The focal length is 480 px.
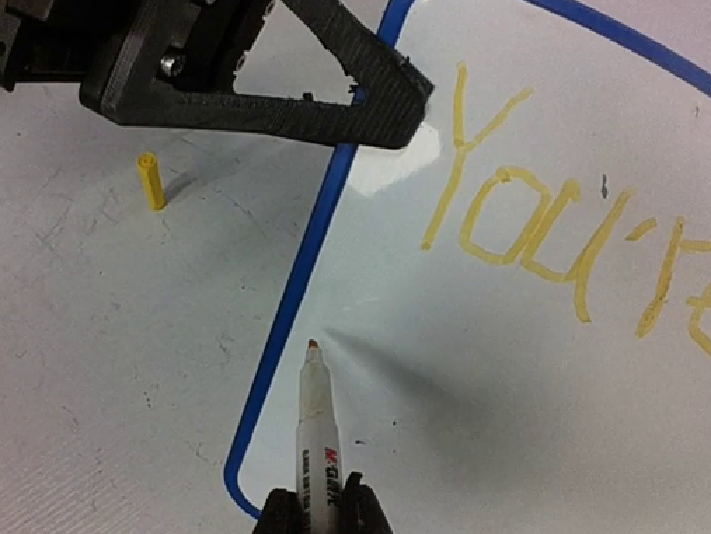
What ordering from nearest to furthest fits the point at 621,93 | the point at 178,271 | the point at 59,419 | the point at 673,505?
1. the point at 621,93
2. the point at 673,505
3. the point at 59,419
4. the point at 178,271

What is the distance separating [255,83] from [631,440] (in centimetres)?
37.1

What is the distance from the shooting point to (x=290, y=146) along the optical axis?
1.124ft

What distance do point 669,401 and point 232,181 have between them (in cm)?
28.2

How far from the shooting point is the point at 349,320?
144mm

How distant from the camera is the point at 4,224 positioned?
0.875ft

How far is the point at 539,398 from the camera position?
0.134m

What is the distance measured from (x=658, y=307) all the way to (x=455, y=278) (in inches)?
2.35

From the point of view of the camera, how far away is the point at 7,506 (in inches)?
6.93

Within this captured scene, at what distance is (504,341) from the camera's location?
0.435 ft

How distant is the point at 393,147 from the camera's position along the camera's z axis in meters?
0.123

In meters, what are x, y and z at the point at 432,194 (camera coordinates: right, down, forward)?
(0.021, -0.019, 0.127)

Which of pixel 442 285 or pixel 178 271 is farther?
pixel 178 271

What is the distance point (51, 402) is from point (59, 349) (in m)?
0.032

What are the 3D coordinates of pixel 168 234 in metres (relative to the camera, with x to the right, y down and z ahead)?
(-0.116, -0.020, 0.284)

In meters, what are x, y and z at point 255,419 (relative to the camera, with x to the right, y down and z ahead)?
(-0.035, 0.055, 0.164)

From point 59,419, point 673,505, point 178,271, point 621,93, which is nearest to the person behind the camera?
point 621,93

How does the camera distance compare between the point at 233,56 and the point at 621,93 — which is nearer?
the point at 621,93

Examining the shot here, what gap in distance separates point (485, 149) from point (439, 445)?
9.2 cm

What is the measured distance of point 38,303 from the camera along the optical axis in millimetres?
242

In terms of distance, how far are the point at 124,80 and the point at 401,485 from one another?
15.3 centimetres

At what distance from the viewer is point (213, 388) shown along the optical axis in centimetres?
23.5
